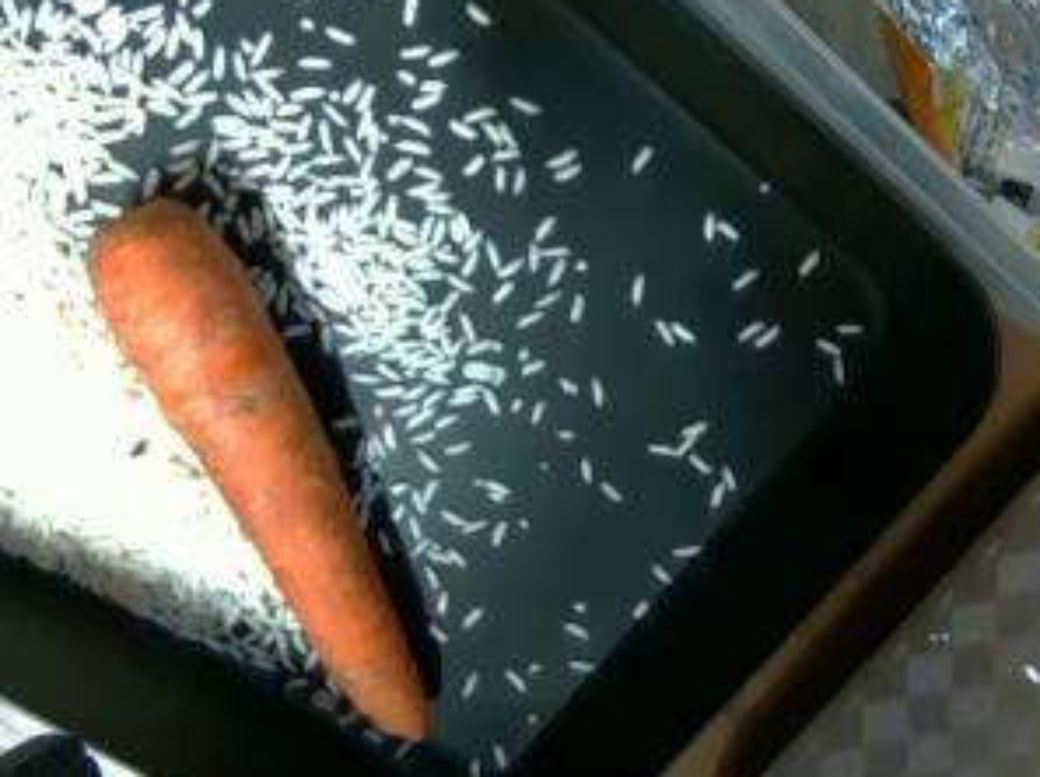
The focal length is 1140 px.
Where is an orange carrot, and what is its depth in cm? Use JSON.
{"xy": [201, 341], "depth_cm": 22.1}
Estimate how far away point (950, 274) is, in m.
0.256
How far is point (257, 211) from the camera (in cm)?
24.1
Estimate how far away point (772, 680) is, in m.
0.298
